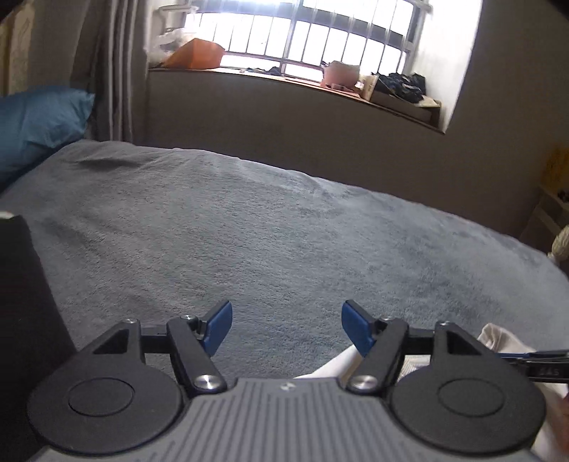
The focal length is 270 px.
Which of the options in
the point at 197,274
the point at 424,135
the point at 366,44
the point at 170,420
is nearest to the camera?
the point at 170,420

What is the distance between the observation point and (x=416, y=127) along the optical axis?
103.1cm

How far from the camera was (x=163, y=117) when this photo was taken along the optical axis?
3.773ft

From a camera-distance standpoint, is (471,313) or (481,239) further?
(481,239)

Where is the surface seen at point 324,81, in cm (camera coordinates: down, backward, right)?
(-96.0, -135.1, 22.9)

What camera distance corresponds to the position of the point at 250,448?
4.0 cm

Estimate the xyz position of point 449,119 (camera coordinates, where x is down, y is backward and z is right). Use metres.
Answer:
(-0.577, -0.970, 0.768)

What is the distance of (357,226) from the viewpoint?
388 mm

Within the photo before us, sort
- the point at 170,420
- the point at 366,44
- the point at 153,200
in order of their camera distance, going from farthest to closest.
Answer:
the point at 366,44 > the point at 153,200 > the point at 170,420

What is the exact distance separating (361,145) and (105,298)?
3.835 ft

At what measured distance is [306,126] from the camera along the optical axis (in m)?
1.117

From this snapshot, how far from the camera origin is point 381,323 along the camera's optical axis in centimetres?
9.9

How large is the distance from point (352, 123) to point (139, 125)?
3.409 feet

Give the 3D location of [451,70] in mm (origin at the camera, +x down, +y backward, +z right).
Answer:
(-874, -928, 838)

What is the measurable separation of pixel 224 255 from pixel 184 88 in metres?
1.172

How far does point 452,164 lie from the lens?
3.540ft

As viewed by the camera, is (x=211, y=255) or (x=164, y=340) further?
(x=211, y=255)

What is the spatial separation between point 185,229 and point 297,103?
988 mm

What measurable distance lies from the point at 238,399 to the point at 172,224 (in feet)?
0.962

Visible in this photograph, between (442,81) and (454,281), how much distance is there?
4.230 ft

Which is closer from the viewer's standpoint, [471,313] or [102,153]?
[471,313]

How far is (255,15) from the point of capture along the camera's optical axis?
1365 mm

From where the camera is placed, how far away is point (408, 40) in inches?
51.83
